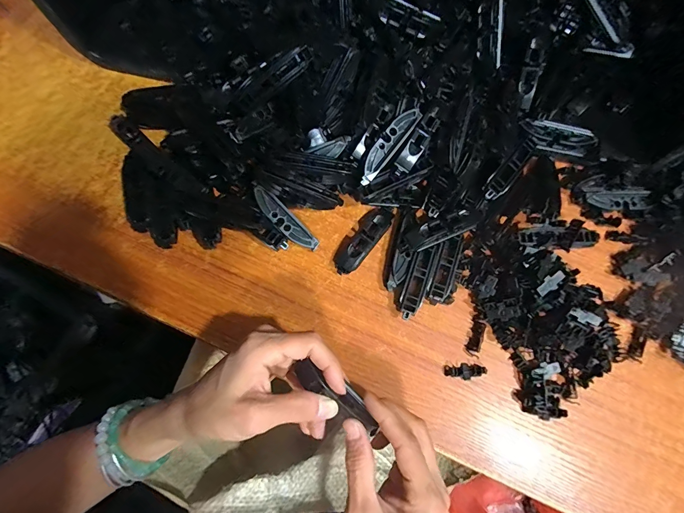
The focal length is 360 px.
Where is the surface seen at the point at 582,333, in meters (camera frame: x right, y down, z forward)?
(0.206, 0.066, 0.308)

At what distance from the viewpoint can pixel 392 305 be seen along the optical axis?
13.11 inches

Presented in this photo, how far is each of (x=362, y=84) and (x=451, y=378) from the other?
0.274m

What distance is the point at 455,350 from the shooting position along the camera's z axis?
0.323 m

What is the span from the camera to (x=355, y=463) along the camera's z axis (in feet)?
0.765

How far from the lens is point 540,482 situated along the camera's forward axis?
0.295 metres

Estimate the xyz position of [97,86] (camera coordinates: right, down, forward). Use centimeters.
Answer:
(-26.2, -18.2, 38.5)

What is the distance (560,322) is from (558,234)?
83mm

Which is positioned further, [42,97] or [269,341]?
[42,97]

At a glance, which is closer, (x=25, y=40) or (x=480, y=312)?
(x=480, y=312)

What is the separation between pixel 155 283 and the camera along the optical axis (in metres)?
0.334

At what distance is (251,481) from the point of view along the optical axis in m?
0.337

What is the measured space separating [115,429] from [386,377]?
0.213 m

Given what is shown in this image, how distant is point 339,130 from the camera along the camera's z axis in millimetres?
338

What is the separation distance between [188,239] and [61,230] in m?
0.121

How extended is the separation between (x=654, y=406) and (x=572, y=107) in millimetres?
288

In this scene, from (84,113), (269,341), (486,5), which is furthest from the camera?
(84,113)

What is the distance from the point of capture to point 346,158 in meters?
0.332

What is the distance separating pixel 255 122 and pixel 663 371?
42.2 cm

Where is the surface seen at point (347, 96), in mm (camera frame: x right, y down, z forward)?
(5, -149, 334)

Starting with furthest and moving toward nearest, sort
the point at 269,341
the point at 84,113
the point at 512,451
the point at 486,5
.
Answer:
the point at 84,113 > the point at 486,5 > the point at 512,451 > the point at 269,341

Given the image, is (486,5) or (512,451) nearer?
(512,451)

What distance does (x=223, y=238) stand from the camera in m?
0.342
